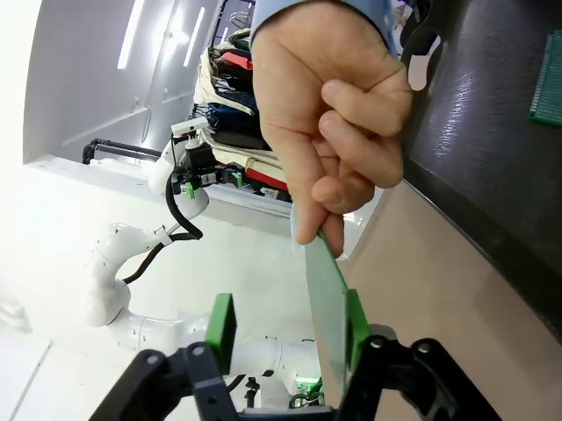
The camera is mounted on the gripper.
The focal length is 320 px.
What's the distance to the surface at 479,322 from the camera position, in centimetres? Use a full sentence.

The camera sees the surface at 479,322 at a depth of 24.3 cm.

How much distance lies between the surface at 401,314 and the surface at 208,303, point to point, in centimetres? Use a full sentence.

Measured in 3D, the distance from the surface at 401,314 to the surface at 208,303 is 184.7 cm.

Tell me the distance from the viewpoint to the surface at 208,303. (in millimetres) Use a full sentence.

The depth of the surface at 208,303 is 2044 mm.

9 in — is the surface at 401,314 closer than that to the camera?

no

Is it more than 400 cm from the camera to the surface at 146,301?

no

